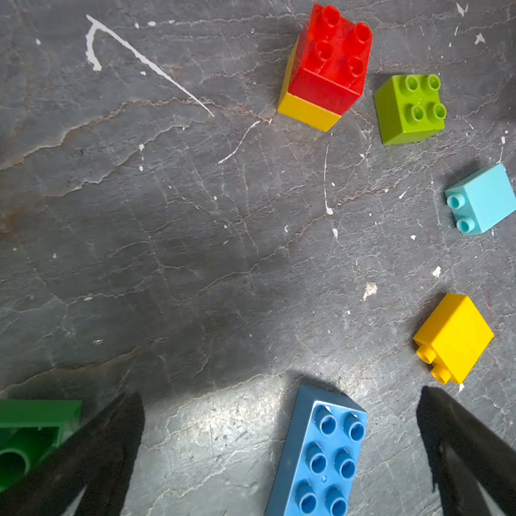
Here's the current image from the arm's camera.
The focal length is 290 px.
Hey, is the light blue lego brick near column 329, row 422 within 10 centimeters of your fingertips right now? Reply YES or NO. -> YES
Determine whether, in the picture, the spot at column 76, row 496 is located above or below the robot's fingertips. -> In the picture, the spot at column 76, row 496 is below the robot's fingertips.
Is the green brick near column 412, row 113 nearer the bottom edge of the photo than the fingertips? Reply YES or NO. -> NO.
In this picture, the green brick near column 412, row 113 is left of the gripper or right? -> Confirmed: right.
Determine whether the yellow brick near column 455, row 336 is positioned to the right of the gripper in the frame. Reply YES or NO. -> YES
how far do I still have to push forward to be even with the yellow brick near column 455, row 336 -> About 6.7 centimeters, forward only.
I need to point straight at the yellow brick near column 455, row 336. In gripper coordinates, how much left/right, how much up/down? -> Shift 10.2 centimeters right and 3.2 centimeters down.
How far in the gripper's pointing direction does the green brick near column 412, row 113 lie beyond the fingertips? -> 11.2 centimeters in the pointing direction.
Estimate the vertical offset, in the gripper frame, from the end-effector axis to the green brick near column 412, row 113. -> It's 7.7 centimeters up.
